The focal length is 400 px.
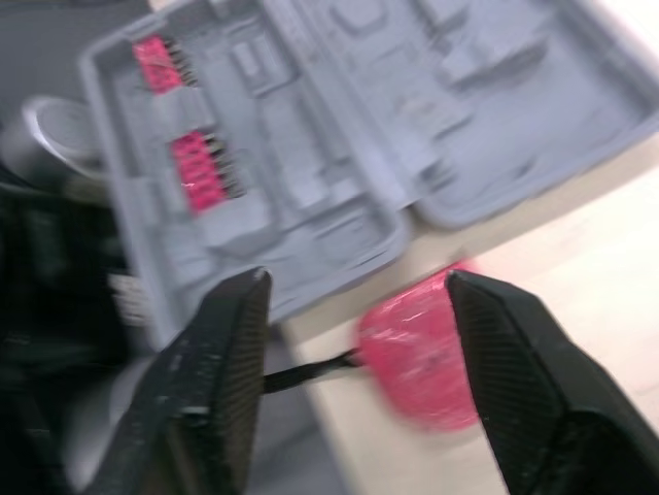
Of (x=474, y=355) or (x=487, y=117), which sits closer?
(x=474, y=355)

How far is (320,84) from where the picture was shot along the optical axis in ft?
0.641

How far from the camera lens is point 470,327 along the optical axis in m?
0.088

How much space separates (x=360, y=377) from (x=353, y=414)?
0.015 metres

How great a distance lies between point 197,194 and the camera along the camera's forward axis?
192 mm

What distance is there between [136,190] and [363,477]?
17.0 centimetres

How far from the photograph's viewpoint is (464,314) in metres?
0.091

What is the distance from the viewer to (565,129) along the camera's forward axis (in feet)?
0.592

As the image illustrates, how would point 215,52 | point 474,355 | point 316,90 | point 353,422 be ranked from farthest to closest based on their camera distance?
point 215,52 > point 316,90 > point 353,422 > point 474,355

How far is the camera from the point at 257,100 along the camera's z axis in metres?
0.216

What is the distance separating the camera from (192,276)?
18.7 centimetres

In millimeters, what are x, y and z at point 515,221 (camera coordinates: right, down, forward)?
(84, -12, 179)

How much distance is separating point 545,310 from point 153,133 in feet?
0.692

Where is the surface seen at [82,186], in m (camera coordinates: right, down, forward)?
(-0.165, -0.042, 0.267)

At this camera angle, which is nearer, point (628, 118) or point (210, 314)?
point (210, 314)

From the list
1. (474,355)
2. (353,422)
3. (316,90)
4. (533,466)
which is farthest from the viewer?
(316,90)

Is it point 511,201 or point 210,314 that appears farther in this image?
point 511,201

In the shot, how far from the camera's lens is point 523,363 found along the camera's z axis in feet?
0.214

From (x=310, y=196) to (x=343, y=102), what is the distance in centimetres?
5.0

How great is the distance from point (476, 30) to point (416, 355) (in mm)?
164

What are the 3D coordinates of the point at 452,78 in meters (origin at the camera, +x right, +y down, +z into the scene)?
(0.062, -0.084, 0.197)

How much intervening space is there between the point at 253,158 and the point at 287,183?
0.089 ft

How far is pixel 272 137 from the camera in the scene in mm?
194
